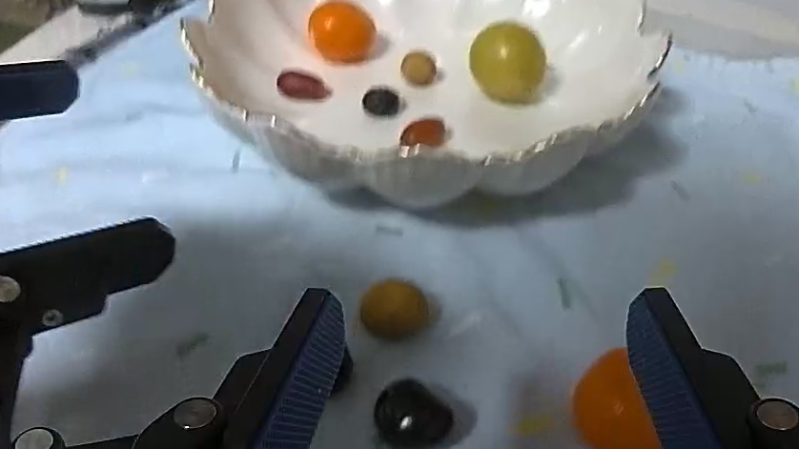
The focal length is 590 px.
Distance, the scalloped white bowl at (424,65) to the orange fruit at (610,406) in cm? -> About 24.3 cm, straight-line.
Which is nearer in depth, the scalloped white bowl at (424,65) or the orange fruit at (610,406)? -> Looks like the orange fruit.
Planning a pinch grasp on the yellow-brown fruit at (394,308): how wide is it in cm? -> Close to 2.8 cm.
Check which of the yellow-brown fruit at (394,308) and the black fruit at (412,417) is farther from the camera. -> The yellow-brown fruit is further away.
